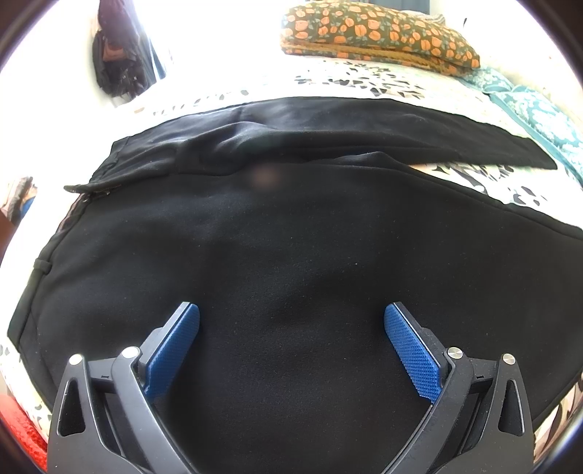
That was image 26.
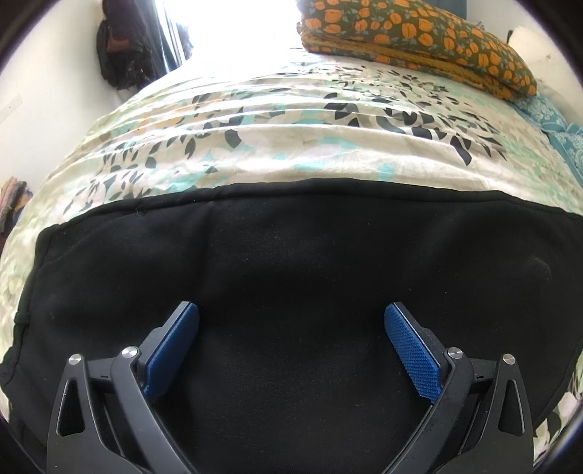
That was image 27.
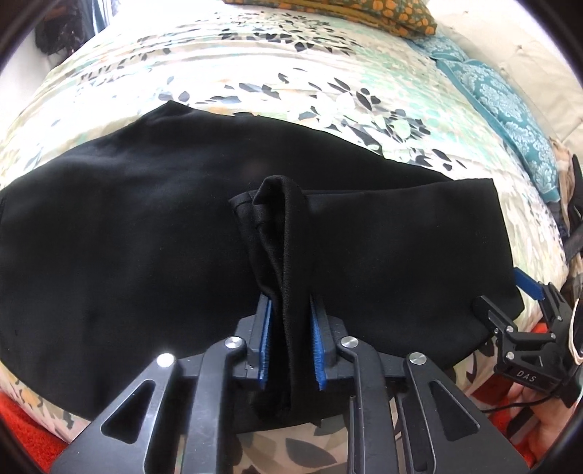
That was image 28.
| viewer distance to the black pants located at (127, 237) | 11.8 cm |
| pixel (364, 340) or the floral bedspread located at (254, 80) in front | Pixel (364, 340) |
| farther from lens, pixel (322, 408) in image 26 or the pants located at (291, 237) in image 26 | The pants located at (291, 237) in image 26 |
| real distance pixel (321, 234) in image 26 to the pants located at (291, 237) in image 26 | 1.7 cm |
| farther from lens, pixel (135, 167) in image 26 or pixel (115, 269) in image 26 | Pixel (135, 167) in image 26 |
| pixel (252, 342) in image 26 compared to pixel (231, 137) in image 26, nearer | Pixel (252, 342) in image 26 |
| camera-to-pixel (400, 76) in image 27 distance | 40.3 cm |
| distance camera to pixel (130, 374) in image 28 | 9.0 cm |
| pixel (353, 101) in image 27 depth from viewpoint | 26.3 cm |
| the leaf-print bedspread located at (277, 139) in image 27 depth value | 19.0 cm |
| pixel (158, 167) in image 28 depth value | 14.0 cm |
